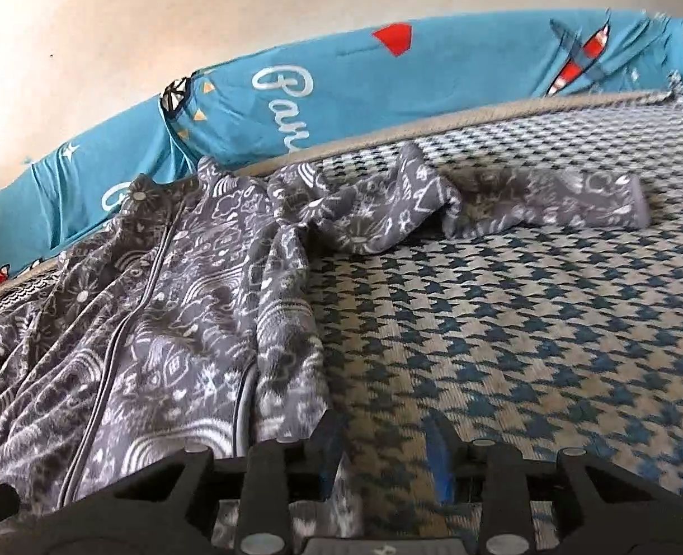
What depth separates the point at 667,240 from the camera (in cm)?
25.1

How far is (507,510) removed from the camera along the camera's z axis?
0.194ft

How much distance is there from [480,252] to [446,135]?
0.893 ft

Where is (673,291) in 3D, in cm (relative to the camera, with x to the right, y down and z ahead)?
(21.6, 0.3, 21.1)

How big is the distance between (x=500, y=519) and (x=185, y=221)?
0.483 metres

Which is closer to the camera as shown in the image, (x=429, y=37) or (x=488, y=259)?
(x=488, y=259)

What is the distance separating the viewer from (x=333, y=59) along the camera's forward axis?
54.0cm

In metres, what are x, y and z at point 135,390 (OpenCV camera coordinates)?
(-0.148, 0.075, 0.264)

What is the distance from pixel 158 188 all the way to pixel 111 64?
0.983ft

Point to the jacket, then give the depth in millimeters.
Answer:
[158, 316], 337 millimeters

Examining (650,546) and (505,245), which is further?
(505,245)

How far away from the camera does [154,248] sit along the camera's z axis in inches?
17.69

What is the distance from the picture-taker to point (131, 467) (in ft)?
0.649

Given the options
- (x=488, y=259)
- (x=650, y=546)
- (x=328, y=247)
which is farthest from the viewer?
(x=328, y=247)

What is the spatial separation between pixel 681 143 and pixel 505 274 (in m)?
0.364

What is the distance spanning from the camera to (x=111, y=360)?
11.76 inches

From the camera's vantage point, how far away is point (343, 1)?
0.577 m

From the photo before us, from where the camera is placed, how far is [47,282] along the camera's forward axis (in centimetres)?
52.4
